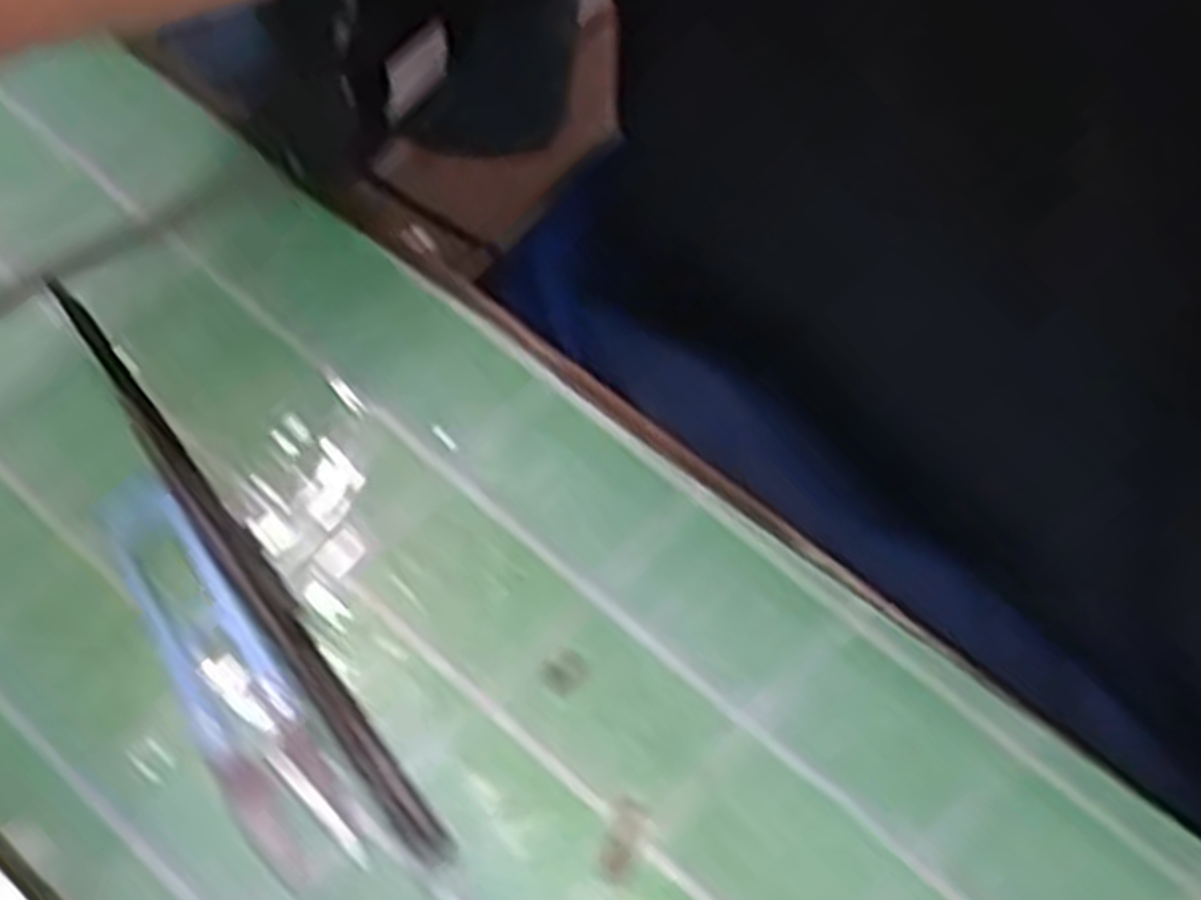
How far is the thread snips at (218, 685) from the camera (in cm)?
32.7
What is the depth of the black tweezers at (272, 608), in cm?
33.6
